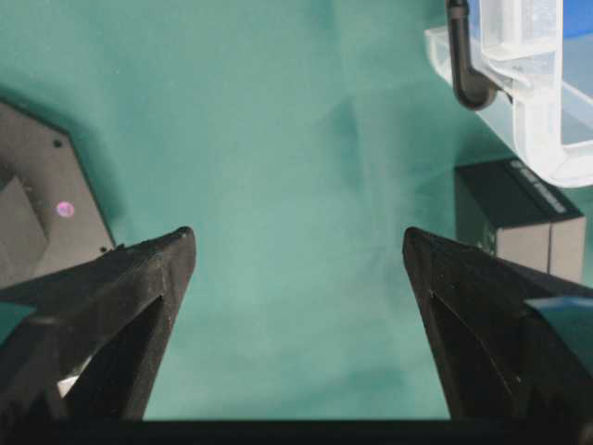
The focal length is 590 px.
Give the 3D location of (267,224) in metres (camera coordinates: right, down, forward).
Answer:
(-0.014, 0.005, 0.423)

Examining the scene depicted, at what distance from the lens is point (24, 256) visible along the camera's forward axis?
1.280 feet

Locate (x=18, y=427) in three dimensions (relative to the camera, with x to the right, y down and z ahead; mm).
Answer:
(-39, 30, 84)

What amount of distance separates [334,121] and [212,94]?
8.1cm

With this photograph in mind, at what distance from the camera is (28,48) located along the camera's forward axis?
1.164 feet

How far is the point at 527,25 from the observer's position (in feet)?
0.689

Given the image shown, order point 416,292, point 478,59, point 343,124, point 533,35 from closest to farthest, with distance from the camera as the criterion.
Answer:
point 416,292 → point 533,35 → point 478,59 → point 343,124

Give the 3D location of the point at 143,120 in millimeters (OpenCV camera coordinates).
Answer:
(-93, -62, 380)

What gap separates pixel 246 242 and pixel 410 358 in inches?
6.97

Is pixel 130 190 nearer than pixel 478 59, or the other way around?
pixel 478 59

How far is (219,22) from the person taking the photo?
35.3 centimetres

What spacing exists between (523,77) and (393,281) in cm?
25.7

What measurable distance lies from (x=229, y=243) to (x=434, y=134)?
0.162 meters

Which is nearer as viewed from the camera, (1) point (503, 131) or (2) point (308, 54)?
(1) point (503, 131)

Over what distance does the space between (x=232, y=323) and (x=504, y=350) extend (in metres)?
0.376

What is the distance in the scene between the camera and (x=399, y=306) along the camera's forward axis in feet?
1.526

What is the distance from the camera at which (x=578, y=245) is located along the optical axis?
1.123ft

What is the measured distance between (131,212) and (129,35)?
12.1cm

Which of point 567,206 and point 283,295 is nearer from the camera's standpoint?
point 567,206

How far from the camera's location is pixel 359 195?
16.36 inches

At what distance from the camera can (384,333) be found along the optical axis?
18.79 inches

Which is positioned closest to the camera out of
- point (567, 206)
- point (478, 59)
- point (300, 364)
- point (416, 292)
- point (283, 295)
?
point (416, 292)

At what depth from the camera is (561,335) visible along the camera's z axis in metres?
0.089
